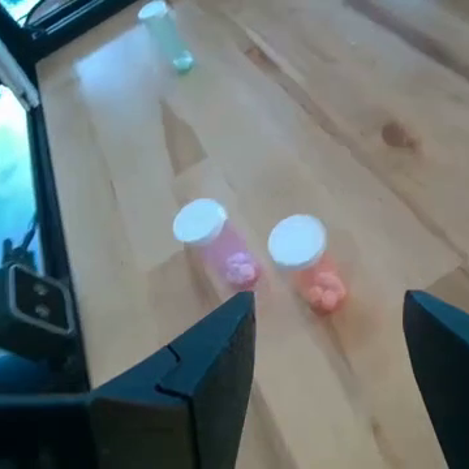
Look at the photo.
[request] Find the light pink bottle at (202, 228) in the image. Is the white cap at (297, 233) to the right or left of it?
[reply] Right.
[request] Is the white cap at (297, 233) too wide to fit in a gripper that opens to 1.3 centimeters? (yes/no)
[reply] Yes.
